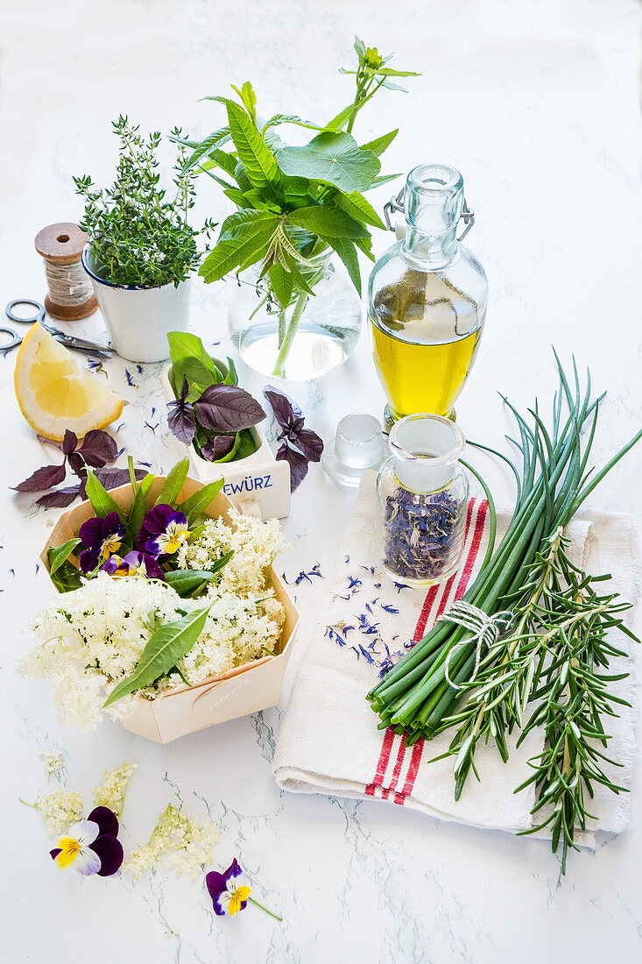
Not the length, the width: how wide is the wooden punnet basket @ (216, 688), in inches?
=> It measures about 6.1 inches.
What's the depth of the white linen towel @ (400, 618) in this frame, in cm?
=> 93.3 centimeters or so.
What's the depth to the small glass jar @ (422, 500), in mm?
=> It's about 922 millimeters away.
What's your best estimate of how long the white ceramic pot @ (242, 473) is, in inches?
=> Somewhere around 4.8 inches.
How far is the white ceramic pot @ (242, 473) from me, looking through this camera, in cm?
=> Looks like 94.4 centimeters.
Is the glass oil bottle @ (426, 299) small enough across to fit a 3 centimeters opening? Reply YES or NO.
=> NO
